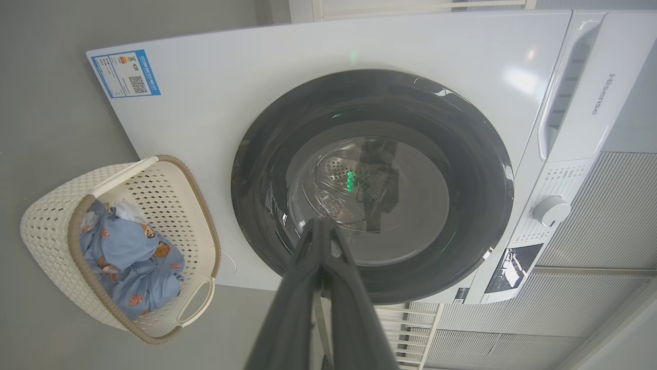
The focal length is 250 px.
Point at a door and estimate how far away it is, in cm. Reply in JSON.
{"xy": [256, 195], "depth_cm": 43.0}
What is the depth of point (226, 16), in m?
0.706
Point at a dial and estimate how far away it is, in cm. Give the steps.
Location: (551, 210)
Opposite edges: (539, 222), (564, 200)
Size in pixels = √((564 − 539)² + (222 − 200)²) = 33 px
Actual size ≈ 5.0 cm
Distance from the camera = focal length × actual size / size in pixels = 250 × 5.0 / 33 = 37.9 cm
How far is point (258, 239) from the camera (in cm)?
48.1
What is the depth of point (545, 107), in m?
0.330
